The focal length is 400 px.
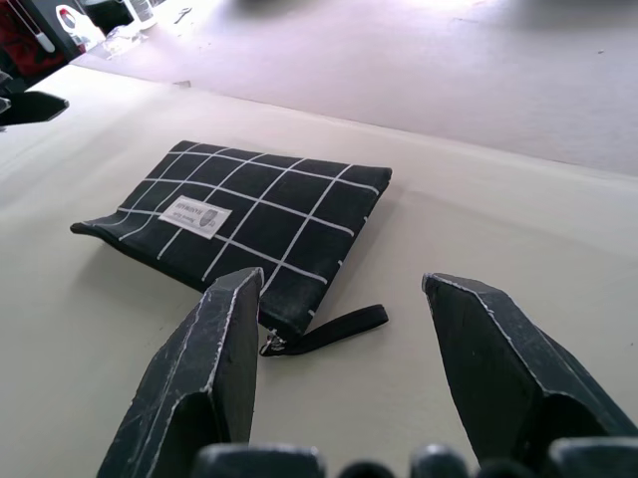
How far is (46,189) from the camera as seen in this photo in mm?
434

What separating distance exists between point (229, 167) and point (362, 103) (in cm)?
13.8

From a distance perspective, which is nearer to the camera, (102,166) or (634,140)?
(634,140)

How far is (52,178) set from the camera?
44.6 cm

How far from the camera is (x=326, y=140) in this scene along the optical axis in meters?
0.33

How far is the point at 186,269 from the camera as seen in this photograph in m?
0.25

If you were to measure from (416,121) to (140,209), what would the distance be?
0.23 m

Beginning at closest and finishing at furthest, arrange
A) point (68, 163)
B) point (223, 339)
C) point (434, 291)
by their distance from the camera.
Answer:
point (223, 339)
point (434, 291)
point (68, 163)

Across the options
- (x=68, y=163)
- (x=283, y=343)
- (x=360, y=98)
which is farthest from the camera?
(x=68, y=163)

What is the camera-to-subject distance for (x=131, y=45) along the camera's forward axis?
67.1 cm

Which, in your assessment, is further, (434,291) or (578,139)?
(578,139)

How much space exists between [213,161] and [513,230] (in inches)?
8.92

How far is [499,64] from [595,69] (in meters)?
0.07

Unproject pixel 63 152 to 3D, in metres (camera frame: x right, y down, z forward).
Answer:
(-0.312, -0.108, 0.484)

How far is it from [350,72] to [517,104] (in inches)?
6.65

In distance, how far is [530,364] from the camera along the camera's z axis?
0.200 feet

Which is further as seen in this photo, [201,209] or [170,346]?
[201,209]

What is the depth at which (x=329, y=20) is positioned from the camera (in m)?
0.49

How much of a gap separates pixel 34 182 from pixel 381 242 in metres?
0.43

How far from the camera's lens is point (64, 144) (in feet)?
1.64

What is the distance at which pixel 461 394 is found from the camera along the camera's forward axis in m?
0.08

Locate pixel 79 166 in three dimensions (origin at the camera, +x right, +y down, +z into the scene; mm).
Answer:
(-267, -83, 442)

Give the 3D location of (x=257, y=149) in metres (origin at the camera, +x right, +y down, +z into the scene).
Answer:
(-0.050, -0.080, 0.350)
